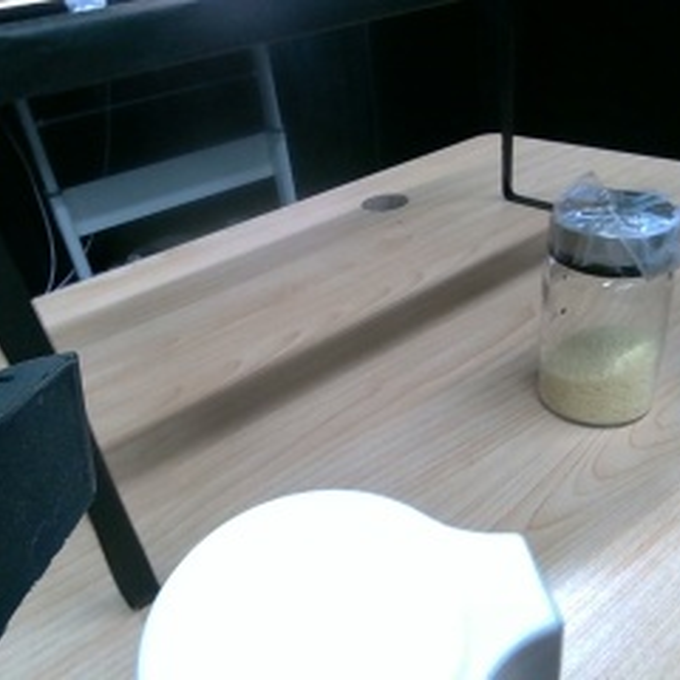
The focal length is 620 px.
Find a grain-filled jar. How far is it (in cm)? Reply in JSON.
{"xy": [619, 230], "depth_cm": 25.9}
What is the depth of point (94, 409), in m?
0.39
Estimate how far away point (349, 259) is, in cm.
52.6
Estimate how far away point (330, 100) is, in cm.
216.6
